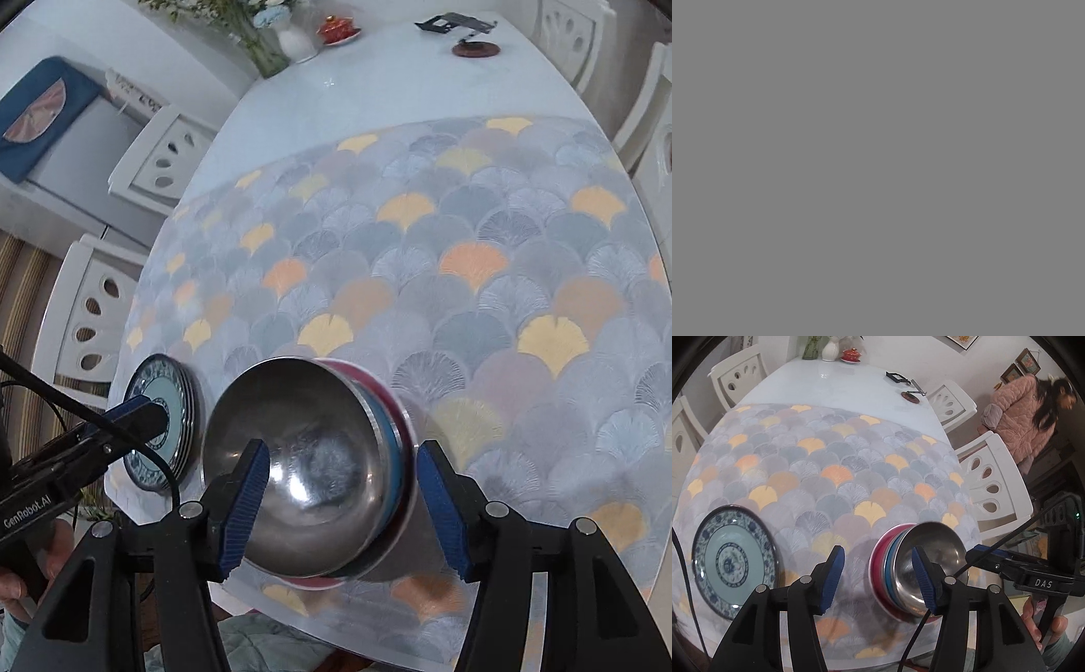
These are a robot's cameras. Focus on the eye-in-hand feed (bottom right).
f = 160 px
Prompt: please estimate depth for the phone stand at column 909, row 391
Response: ~56.3 cm

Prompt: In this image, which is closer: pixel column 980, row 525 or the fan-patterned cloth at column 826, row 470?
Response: the fan-patterned cloth at column 826, row 470

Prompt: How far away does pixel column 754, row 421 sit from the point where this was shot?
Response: ~26.1 cm

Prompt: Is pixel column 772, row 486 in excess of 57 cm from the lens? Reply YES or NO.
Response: NO

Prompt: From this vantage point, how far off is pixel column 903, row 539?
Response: ~16.7 cm

